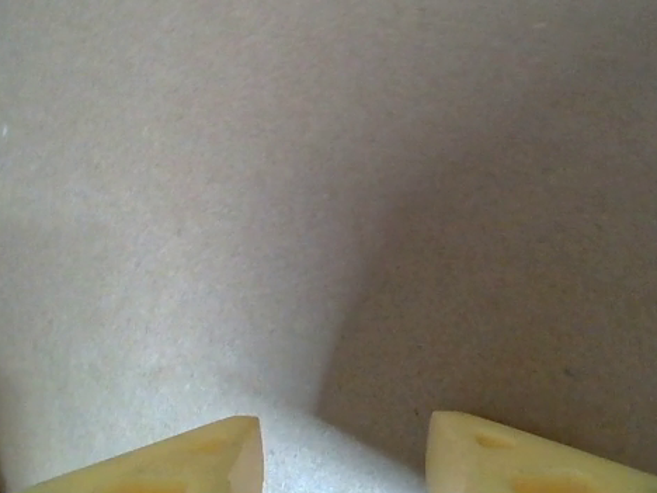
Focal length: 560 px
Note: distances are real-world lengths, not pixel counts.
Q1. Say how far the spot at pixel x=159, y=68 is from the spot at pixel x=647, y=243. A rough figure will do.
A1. 10 cm

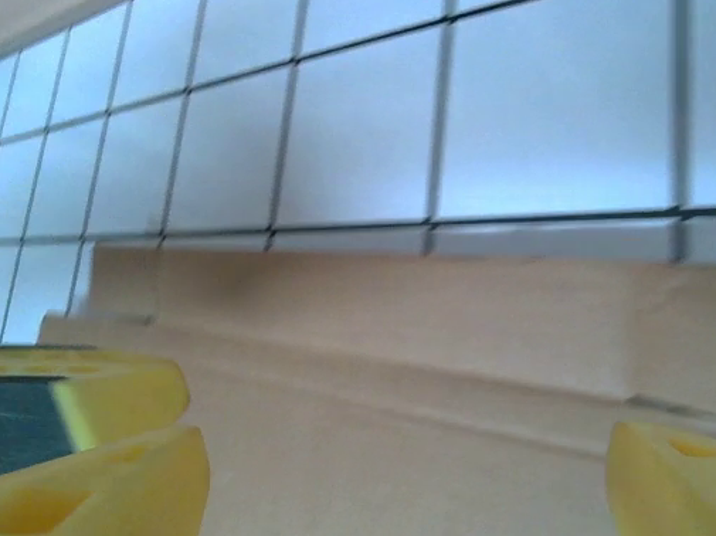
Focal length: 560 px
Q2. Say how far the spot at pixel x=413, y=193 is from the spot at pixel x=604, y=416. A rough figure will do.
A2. 12 cm

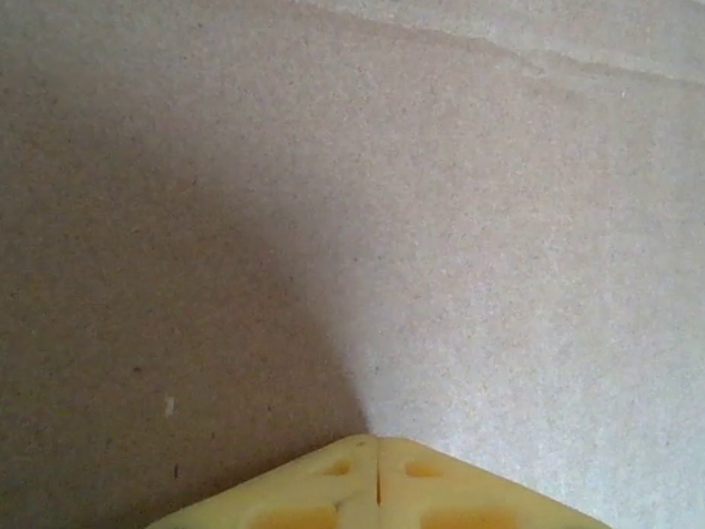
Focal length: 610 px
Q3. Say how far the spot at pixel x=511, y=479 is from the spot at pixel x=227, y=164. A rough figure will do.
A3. 9 cm

